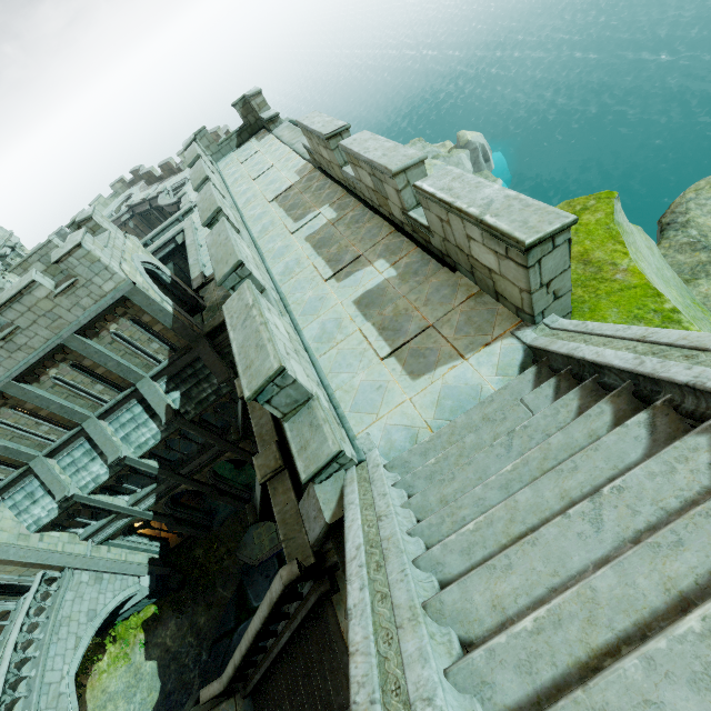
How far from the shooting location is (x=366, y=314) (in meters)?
6.10

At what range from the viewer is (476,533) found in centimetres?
261

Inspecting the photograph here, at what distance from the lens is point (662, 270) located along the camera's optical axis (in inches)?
254

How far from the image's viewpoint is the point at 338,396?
17.5 feet

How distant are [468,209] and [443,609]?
3.96 meters

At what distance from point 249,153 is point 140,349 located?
9652 mm

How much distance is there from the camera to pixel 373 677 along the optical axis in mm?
2002

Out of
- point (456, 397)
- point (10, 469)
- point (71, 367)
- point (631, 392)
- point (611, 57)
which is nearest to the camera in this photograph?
point (631, 392)

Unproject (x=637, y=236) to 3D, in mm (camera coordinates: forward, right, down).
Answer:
(6172, 4889, -2073)

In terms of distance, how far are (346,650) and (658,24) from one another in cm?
9613

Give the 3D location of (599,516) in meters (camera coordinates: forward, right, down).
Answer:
(2.16, 1.48, 0.97)

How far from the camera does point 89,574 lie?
1906 centimetres

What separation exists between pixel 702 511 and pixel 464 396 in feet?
8.80

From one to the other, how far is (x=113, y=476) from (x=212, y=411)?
19.2ft

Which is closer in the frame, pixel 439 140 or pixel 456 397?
pixel 456 397

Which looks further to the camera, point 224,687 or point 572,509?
point 224,687

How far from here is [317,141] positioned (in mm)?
8703

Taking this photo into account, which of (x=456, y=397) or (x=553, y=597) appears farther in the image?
(x=456, y=397)

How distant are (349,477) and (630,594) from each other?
9.66 feet

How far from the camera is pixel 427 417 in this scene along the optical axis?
4527 mm

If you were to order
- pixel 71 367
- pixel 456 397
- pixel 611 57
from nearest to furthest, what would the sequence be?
pixel 456 397, pixel 71 367, pixel 611 57

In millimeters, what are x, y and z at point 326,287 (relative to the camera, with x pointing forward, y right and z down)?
(7039, -583, -1353)

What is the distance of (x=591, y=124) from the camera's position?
4591cm
